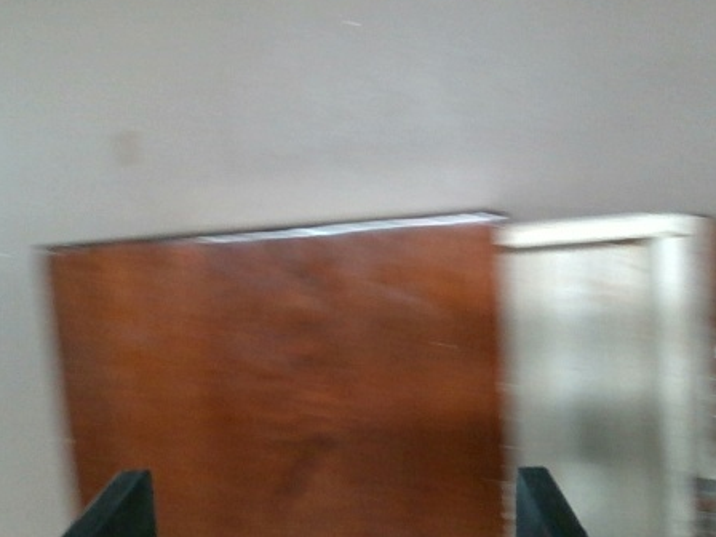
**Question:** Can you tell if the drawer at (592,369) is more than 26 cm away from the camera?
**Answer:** yes

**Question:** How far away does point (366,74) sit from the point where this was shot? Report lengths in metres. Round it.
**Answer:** approximately 0.51 m

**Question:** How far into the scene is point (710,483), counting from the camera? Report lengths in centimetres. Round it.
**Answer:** approximately 35 cm

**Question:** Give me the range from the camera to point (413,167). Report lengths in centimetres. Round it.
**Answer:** approximately 51 cm

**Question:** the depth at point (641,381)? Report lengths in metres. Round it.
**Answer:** approximately 0.38 m

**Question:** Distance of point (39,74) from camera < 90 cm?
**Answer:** yes

